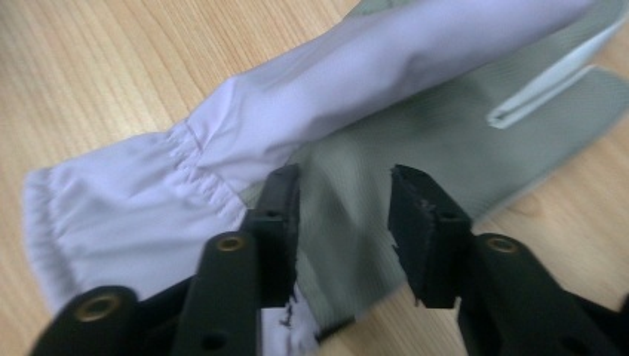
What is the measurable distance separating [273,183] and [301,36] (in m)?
0.101

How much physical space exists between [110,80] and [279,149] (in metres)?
0.108

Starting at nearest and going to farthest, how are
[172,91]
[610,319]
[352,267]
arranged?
[610,319] → [352,267] → [172,91]

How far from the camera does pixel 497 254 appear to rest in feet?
0.215

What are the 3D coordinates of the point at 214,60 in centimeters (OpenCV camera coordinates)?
(-5.0, -6.0, 16.2)

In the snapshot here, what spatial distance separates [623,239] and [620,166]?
32 millimetres

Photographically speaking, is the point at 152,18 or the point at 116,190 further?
the point at 152,18

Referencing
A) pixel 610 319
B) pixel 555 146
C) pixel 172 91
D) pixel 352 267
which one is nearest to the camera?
pixel 610 319

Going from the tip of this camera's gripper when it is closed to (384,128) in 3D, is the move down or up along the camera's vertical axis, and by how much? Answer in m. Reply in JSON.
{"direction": "up", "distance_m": 0.030}

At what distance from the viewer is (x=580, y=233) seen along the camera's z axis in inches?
5.32

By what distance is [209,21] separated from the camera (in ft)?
0.549

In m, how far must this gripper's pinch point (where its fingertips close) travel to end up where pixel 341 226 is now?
0.014

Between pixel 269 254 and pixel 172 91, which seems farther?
pixel 172 91

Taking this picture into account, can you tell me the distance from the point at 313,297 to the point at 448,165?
0.074 metres

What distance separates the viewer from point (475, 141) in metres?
0.133

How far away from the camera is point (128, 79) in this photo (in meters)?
0.161

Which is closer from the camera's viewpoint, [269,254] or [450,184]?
[269,254]

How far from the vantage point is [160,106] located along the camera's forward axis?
0.157 m

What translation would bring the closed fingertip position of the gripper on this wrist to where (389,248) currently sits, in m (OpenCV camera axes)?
(0.019, 0.017, 0.005)

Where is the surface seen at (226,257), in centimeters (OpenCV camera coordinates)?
(-1.8, 1.6, 6.6)

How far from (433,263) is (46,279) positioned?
13.3 cm

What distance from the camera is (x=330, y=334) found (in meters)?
0.116

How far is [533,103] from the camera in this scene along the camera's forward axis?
5.41 inches

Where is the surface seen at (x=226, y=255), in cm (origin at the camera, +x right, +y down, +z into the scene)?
(-1.8, 1.6, 6.7)

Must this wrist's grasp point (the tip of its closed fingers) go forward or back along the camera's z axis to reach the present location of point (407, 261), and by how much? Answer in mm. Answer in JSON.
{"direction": "back", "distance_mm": 27}

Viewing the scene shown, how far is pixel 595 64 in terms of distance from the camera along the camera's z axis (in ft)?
0.489
